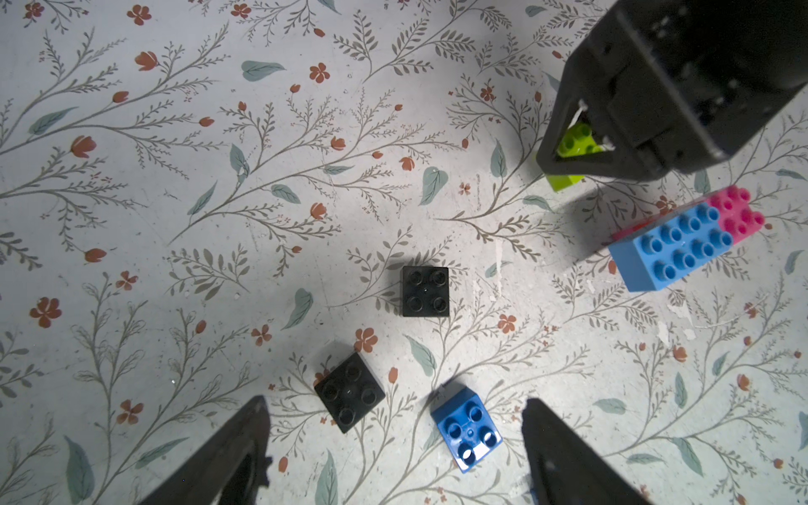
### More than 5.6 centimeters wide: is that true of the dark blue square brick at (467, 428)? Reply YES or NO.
NO

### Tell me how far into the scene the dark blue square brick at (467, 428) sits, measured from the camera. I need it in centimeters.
17.4 centimeters

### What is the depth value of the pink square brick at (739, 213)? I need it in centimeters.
18.3 centimeters

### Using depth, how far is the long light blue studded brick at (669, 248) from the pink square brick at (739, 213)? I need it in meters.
0.062 meters

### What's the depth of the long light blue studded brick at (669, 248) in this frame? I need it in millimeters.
171 millimeters

